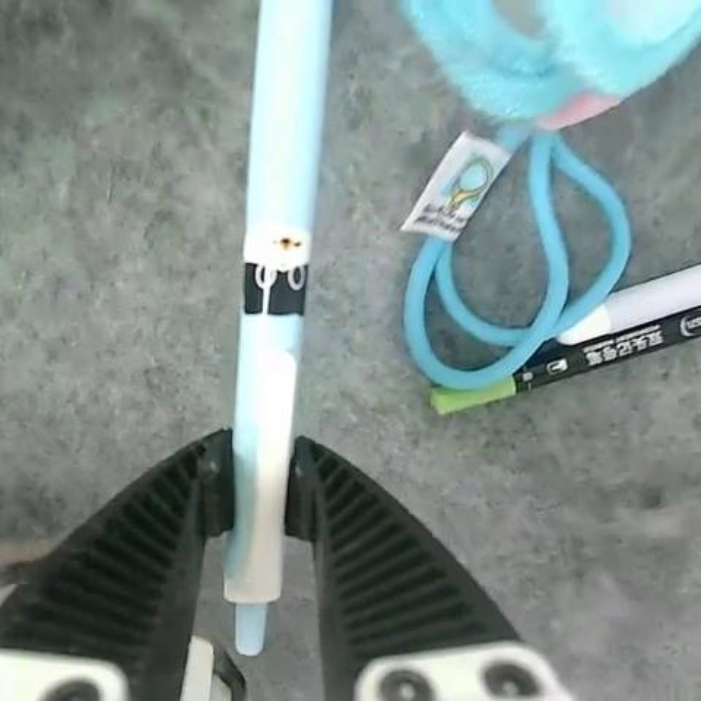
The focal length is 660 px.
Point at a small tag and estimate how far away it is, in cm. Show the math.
Pixel: (454, 187)
Opposite edges: (425, 234), (487, 141)
Size in pixels = √((487 − 425)² + (234 − 141)²) = 112 px
True size ≈ 3.1 cm
Depth = focal length × true size / size in pixels = 660 × 3.1 / 112 = 18.3 cm
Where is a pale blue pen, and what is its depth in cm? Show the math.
Pixel: (281, 221)
Opposite edges: (239, 323), (302, 328)
Size in pixels = √((302 − 239)² + (328 − 323)²) = 63 px
True size ≈ 1.1 cm
Depth = focal length × true size / size in pixels = 660 × 1.1 / 63 = 11.5 cm
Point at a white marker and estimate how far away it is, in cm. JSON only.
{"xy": [685, 286], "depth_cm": 21.4}
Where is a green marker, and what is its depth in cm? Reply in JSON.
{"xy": [495, 393], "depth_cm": 21.6}
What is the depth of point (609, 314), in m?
0.21
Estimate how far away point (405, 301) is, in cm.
21.0
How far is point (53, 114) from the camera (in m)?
0.19
